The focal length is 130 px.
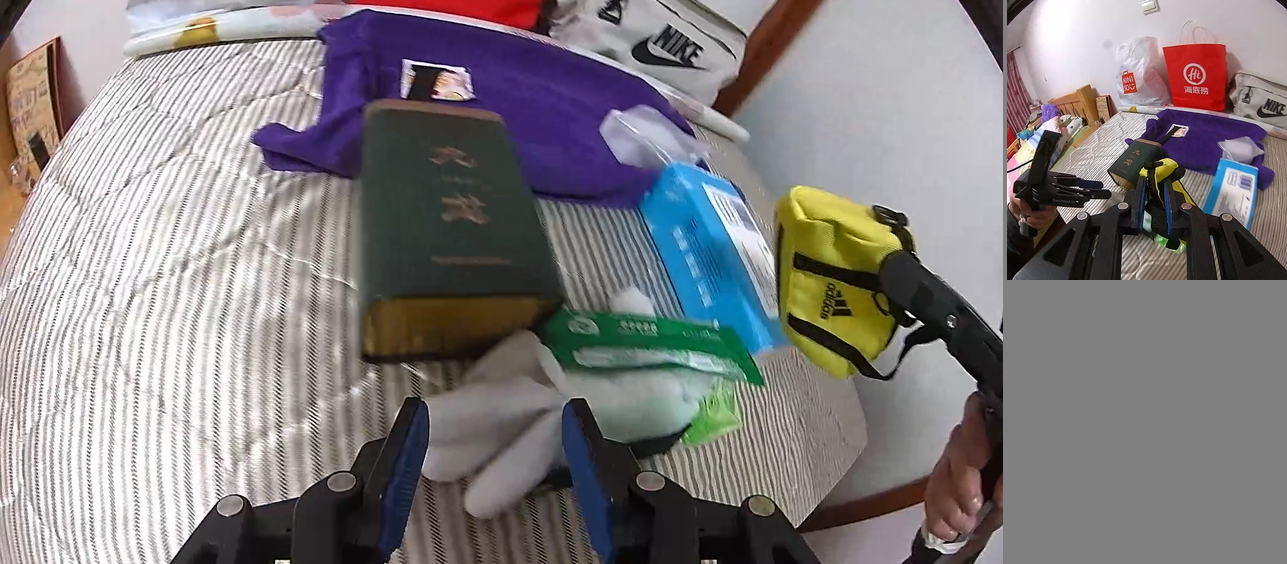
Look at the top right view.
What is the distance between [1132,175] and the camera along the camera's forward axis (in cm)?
25.9

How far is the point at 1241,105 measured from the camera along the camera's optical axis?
0.372m

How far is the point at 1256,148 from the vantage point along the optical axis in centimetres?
24.8

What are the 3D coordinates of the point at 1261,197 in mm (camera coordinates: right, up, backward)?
(252, -125, -190)

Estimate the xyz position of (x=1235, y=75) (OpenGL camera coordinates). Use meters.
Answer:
(0.329, 0.255, -0.377)

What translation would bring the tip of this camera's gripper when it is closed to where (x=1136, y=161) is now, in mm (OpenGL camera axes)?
(-31, -3, -159)

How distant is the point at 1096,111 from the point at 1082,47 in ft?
1.866

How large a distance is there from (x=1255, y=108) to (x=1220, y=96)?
0.143m

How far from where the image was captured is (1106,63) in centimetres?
76.1

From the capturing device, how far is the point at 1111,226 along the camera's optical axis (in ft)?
0.180

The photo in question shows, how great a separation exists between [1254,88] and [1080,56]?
1.160 metres

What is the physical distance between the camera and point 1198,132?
402 millimetres

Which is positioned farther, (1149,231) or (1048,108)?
(1048,108)

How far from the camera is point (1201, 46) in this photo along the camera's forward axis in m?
0.345

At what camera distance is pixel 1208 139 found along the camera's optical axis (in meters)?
0.367

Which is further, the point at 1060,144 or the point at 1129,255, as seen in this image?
the point at 1060,144

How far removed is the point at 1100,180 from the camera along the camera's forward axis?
1.136 ft

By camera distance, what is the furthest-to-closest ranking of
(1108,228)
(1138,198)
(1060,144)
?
(1060,144) > (1138,198) > (1108,228)

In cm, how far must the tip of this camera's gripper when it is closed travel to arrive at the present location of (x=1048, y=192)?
15.0

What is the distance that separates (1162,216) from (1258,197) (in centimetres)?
26.2

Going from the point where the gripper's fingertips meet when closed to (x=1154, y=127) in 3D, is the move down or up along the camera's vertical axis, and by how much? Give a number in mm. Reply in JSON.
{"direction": "up", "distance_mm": 84}

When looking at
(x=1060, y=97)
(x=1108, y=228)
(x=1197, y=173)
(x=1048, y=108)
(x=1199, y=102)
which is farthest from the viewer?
(x=1048, y=108)

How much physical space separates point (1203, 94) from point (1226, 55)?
22.0 centimetres

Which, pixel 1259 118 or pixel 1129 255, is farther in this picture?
pixel 1259 118

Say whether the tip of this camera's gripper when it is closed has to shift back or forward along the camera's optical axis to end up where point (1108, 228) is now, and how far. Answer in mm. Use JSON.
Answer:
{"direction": "back", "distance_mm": 74}

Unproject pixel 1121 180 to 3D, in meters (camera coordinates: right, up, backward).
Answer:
(-0.056, -0.087, -0.276)

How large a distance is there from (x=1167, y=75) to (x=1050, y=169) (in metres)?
1.091
